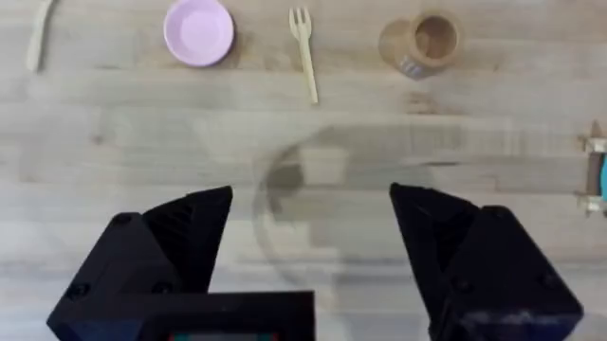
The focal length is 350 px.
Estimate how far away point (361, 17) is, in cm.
40.9
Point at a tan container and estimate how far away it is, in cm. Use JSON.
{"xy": [428, 43], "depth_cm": 39.3}
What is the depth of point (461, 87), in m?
0.413
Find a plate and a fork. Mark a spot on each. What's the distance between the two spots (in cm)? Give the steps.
Plate: at (198, 30), depth ≈ 40.2 cm
Fork: at (303, 52), depth ≈ 40.7 cm
Gap across the image ≈ 12.4 cm
Depth gap = 40.7 − 40.2 = 0.5 cm
Total distance = √(gap across the image² + depth gap²) = √(12.4² + 0.5²) = 12.4 cm
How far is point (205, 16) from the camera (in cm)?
40.1
